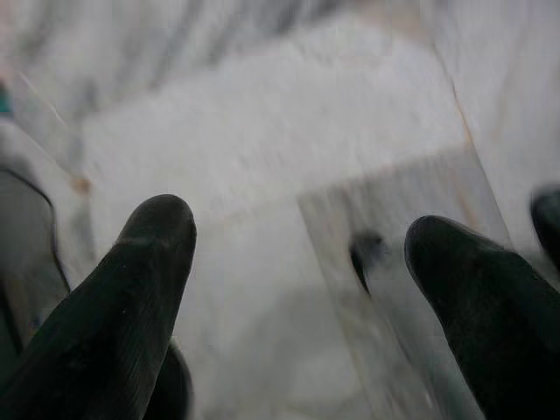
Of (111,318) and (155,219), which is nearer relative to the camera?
(111,318)

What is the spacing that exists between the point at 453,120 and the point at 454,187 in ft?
0.369

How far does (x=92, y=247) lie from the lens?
2.258 ft

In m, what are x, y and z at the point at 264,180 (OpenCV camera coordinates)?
(-0.035, -0.055, 0.633)

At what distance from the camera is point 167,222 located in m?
0.085

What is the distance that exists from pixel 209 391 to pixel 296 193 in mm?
397

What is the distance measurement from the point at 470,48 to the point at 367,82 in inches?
6.86

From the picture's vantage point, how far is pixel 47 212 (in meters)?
0.706

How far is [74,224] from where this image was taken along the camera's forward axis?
695 mm

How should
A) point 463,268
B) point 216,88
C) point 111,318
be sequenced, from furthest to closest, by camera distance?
point 216,88 → point 463,268 → point 111,318

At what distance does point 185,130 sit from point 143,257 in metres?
0.628

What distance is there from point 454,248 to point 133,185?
26.64 inches

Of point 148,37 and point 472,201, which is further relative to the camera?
point 148,37

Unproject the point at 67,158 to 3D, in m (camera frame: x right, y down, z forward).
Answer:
(-0.430, -0.106, 0.698)

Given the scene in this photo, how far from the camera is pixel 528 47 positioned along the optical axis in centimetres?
57.2

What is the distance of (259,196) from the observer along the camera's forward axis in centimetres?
63.4

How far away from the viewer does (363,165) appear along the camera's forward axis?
609 millimetres

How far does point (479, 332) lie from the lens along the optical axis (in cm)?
7.1

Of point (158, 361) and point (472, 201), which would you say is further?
point (472, 201)

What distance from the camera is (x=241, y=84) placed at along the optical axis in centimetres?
64.0

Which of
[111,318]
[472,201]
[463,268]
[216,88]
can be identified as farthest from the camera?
[216,88]

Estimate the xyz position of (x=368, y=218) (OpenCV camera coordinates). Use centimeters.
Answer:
(14.5, 1.1, 60.9)

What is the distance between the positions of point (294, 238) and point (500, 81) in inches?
16.91
